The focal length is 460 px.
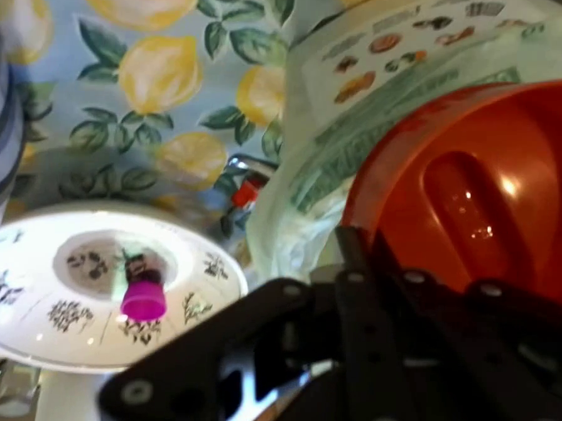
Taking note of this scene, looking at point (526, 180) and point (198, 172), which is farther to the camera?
point (198, 172)

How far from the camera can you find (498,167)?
0.213 meters

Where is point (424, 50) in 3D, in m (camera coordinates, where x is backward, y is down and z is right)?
(-0.280, -0.098, 0.087)

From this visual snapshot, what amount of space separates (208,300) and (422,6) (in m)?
0.443

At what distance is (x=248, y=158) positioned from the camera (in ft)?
1.626

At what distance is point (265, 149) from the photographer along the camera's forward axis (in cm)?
49.0

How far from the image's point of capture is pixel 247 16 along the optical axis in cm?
38.4

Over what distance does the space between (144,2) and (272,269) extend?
0.240 metres

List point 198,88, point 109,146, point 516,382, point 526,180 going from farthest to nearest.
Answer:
point 109,146 → point 198,88 → point 526,180 → point 516,382

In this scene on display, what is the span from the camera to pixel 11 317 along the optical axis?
584 mm

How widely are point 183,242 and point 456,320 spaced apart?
48.5 cm

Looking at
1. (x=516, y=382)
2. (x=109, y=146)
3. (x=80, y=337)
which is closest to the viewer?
(x=516, y=382)

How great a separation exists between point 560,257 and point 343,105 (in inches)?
5.64

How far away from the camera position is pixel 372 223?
15.8 cm

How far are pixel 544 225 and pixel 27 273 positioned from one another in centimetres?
56.3

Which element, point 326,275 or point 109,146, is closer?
point 326,275

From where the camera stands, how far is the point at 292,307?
113 millimetres

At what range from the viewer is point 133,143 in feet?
1.518

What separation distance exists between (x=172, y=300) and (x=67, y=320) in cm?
14.4

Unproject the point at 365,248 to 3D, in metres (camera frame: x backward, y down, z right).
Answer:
(-0.148, 0.012, 0.027)

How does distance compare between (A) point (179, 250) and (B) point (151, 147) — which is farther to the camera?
(A) point (179, 250)

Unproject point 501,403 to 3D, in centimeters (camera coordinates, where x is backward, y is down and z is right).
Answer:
(-7.5, 3.1, 3.6)

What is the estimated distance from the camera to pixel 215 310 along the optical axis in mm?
617
